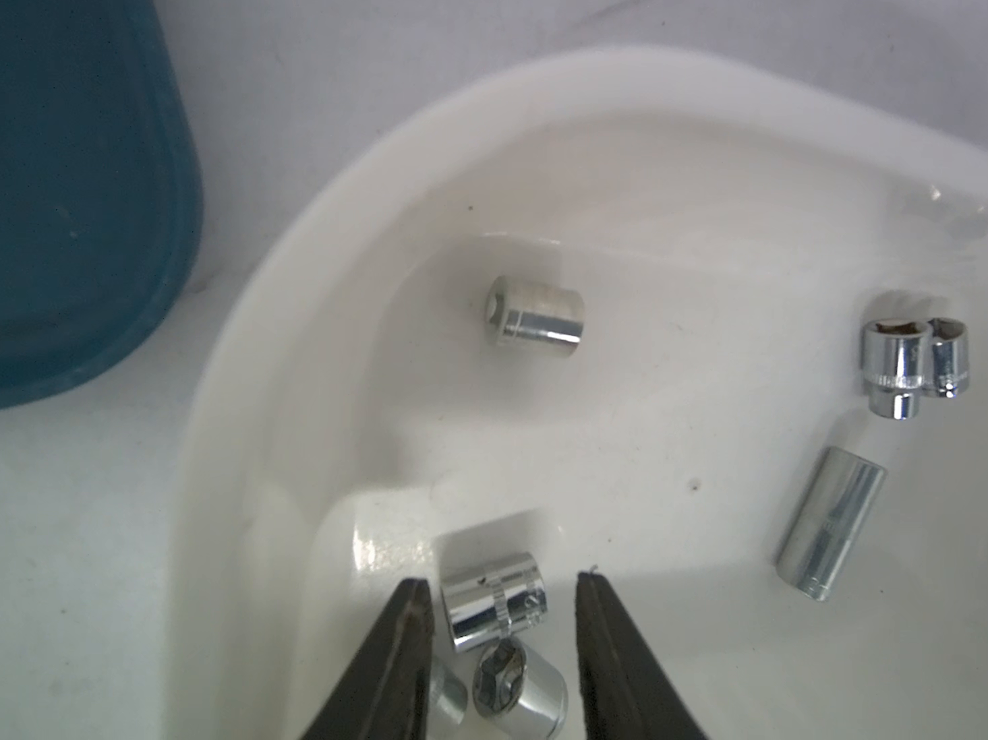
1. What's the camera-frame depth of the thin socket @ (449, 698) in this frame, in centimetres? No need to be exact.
13 centimetres
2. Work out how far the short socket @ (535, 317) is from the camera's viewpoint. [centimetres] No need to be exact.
11 centimetres
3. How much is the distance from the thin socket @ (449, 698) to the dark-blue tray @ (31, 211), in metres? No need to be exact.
0.14 metres
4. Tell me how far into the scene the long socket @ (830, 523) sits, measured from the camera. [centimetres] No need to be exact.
15 centimetres
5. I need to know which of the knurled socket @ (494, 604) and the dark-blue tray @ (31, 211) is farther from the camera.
the knurled socket
